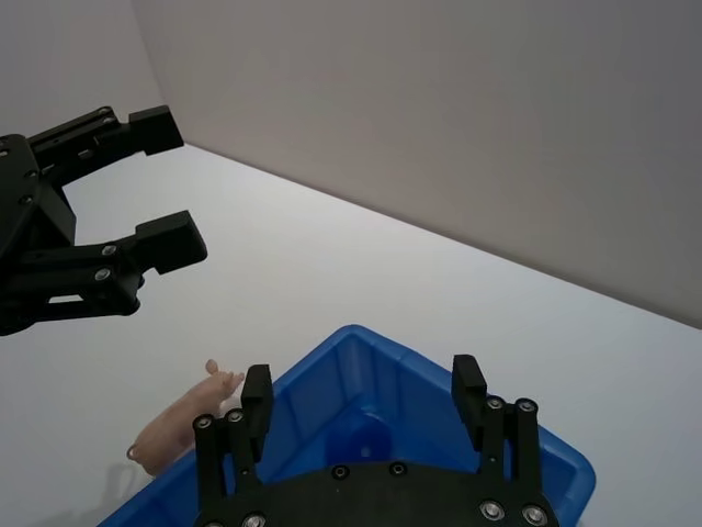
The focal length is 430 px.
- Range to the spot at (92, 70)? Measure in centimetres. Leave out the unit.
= 75.5
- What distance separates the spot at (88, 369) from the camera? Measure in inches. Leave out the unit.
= 16.2
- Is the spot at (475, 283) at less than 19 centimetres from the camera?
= no
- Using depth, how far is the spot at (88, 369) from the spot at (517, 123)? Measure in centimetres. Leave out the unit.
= 47.1
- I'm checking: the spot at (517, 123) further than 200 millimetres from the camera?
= yes
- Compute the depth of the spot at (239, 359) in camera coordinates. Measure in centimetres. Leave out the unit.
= 40.6
